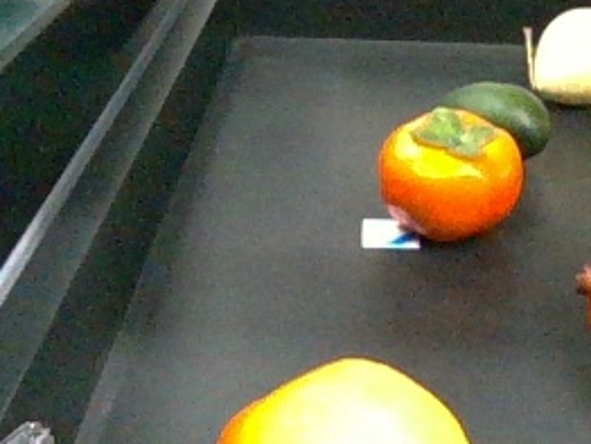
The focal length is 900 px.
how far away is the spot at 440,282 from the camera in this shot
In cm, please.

54.3 cm

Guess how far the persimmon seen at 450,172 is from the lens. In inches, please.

21.6 in

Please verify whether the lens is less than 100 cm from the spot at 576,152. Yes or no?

yes

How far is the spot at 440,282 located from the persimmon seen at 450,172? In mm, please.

68 mm

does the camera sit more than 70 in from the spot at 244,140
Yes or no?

no

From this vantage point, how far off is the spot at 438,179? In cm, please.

54.9 cm

